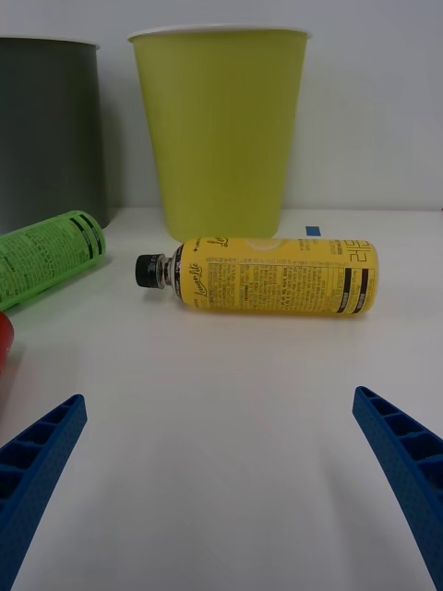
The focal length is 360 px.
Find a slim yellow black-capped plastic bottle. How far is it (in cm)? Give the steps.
Location: (272, 274)
Edge pixels: (135, 272), (377, 279)
Apparent span = sqrt((377 - 135)**2 + (279 - 272)**2) = 242 px
Actual span ~ 20.5 cm
Depth = focal length * actual span / apparent span = 360 * 20.5 / 242 = 30.5 cm
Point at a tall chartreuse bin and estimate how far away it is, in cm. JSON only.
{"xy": [222, 130], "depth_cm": 38.4}
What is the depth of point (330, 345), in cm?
29.0
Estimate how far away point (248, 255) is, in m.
0.30
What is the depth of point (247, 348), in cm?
29.0
